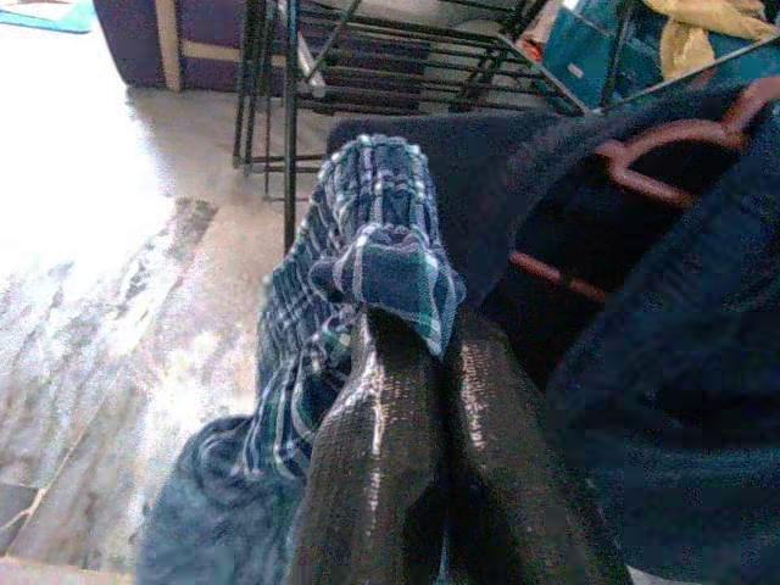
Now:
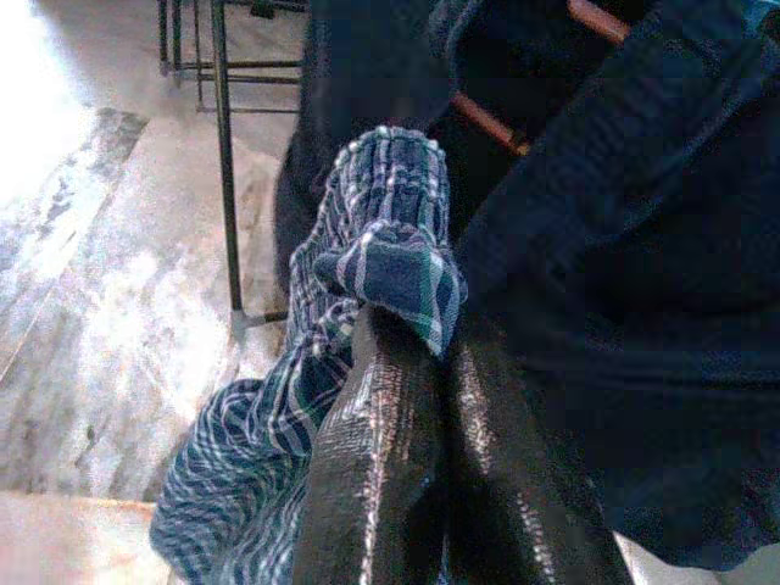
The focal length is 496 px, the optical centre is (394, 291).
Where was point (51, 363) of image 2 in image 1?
[116, 436]
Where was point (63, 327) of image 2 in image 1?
[130, 401]
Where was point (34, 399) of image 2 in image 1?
[99, 471]
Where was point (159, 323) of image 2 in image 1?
[215, 401]
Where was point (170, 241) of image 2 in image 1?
[230, 321]
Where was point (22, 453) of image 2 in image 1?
[82, 527]
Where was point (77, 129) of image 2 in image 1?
[157, 216]
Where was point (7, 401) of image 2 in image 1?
[76, 472]
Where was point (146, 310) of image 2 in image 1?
[205, 387]
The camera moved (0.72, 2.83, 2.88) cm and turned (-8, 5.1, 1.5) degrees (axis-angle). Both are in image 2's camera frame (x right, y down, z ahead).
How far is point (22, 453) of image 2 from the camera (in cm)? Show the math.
In image 1: (82, 527)
Lens distortion: small
Corrected for the turn = (82, 527) rotated by (8, -5.1, -1.5) degrees = (43, 467)
Disparity in x = 43 - 22 = 21 px
Pixels from centre = 43 - 394 = -351 px
Depth = (focal length · move right - pixels from centre · move ahead) / disparity = (496 · 0.72 - (-351) · 2.88) / 21 = (357.12 - (-1010.88)) / 21 = 1368 / 21 = 65.1 cm
